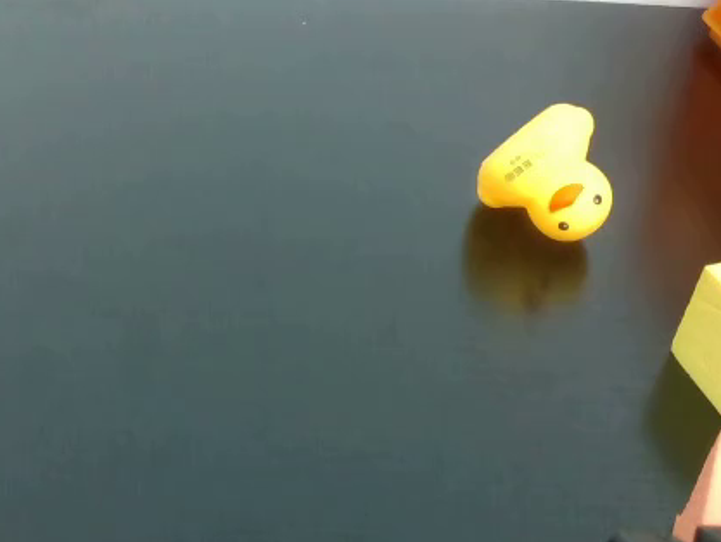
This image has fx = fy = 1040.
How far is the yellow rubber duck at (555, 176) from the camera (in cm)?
38.6
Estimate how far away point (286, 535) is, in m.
0.279
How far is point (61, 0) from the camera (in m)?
0.537
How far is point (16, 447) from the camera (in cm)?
29.7
